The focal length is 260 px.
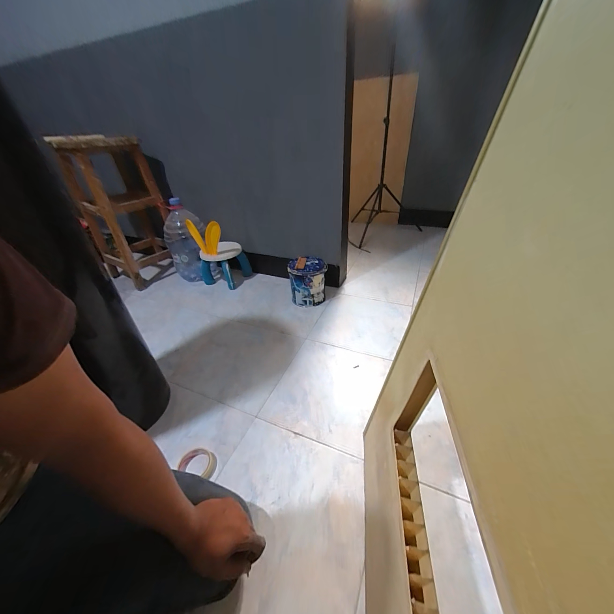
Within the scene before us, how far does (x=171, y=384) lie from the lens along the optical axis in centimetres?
96.1

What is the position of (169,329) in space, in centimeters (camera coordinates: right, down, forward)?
(-69.2, 11.5, 131.0)

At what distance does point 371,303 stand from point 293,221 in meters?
0.585

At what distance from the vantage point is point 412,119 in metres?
1.893

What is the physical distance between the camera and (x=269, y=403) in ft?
2.837

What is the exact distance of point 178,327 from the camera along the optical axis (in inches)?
51.95

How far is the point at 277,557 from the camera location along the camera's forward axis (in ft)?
1.835

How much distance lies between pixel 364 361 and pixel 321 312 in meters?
0.359

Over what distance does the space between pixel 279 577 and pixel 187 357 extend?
78.5cm

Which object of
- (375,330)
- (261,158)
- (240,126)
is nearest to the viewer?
(240,126)

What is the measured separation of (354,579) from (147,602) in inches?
14.88

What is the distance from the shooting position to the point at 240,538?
1.426 feet

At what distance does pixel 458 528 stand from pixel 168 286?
173.9 cm

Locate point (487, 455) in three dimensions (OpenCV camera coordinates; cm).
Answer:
(30.1, 24.7, 43.2)

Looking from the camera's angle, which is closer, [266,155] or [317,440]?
[317,440]

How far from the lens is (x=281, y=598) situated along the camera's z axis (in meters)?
0.513

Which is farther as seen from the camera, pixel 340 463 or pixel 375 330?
pixel 375 330

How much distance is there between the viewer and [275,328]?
47.33 inches

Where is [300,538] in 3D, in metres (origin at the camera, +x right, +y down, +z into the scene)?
(-0.015, 0.518, 0.580)

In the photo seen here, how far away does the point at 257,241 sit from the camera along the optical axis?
1.535 m

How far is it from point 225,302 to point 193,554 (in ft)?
3.757

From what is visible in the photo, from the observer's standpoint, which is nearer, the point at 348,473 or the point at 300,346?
the point at 348,473

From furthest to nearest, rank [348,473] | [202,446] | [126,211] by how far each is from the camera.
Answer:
[126,211]
[202,446]
[348,473]
